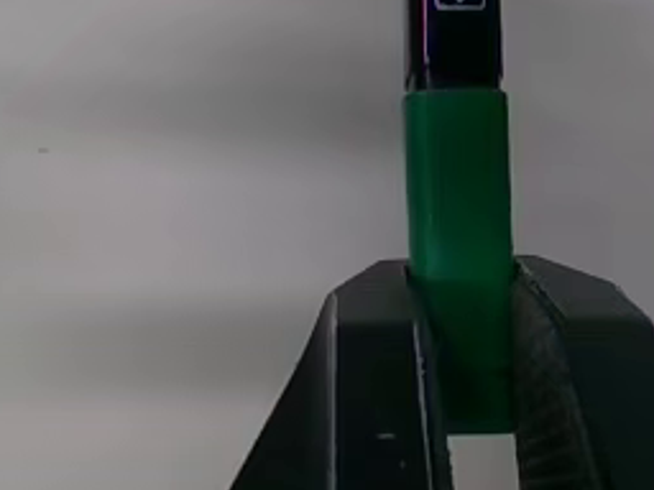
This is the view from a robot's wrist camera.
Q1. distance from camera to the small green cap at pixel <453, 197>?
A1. 9.5 centimetres

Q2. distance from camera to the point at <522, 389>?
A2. 8.9 centimetres

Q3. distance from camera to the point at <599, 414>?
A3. 6.9 centimetres

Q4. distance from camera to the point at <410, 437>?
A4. 6.8 centimetres

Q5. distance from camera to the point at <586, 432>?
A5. 6.8 centimetres

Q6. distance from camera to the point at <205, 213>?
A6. 18.1 centimetres

